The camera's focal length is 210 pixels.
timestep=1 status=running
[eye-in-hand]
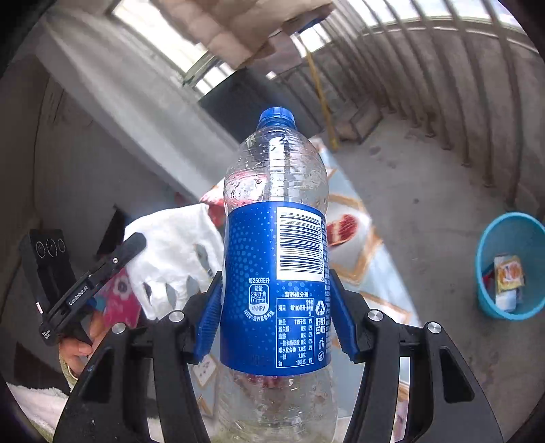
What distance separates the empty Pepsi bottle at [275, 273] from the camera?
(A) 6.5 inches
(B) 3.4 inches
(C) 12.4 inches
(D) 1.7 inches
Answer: B
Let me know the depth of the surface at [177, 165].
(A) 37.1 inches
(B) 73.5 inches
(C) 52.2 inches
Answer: A
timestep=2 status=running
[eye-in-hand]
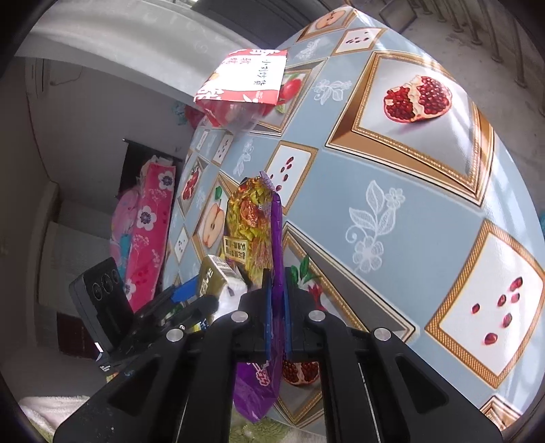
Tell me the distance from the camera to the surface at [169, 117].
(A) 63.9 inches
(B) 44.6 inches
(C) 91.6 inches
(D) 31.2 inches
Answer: A
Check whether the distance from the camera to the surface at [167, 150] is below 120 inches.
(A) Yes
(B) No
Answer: A
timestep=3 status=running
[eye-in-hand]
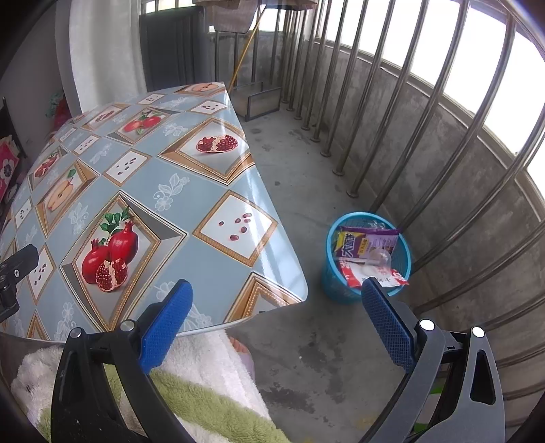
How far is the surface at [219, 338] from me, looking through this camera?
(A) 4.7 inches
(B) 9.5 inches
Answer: B
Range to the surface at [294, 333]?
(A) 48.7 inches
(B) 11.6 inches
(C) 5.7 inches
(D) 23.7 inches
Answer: D
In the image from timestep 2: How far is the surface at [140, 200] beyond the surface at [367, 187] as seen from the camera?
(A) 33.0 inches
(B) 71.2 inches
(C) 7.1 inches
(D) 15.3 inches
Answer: B
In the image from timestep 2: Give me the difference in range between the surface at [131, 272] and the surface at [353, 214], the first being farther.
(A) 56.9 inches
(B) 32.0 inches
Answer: A
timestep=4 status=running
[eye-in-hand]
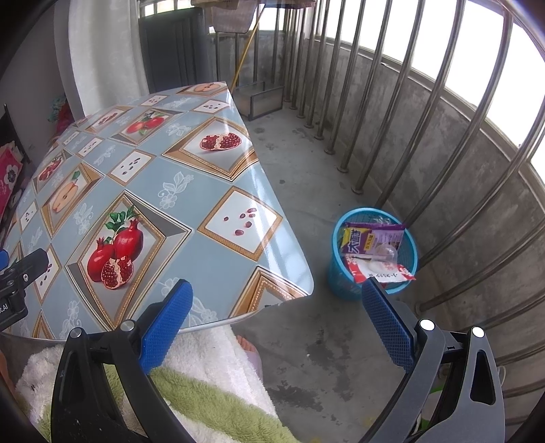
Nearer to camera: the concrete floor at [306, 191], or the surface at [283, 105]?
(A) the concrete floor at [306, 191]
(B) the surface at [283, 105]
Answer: A
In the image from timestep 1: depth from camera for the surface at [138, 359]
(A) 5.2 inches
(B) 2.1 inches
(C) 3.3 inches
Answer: B
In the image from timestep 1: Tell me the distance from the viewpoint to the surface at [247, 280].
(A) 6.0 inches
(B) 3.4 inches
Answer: B
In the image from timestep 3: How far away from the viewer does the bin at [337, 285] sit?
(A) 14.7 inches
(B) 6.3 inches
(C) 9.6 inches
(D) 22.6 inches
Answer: D
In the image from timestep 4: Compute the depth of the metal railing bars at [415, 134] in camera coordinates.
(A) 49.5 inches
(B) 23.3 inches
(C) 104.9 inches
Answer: B
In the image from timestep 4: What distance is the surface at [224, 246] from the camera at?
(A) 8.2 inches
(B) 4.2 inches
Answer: A
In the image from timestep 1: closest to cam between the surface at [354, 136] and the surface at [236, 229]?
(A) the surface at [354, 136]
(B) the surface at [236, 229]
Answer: B
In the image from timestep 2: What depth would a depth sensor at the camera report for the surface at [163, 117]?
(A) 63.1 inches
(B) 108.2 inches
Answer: A
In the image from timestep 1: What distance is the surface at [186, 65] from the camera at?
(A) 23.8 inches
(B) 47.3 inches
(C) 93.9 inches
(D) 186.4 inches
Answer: B
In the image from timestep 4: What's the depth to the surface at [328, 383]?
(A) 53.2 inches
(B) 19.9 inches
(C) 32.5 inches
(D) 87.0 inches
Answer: B
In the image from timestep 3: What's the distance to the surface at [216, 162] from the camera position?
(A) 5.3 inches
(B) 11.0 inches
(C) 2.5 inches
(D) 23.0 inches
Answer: B
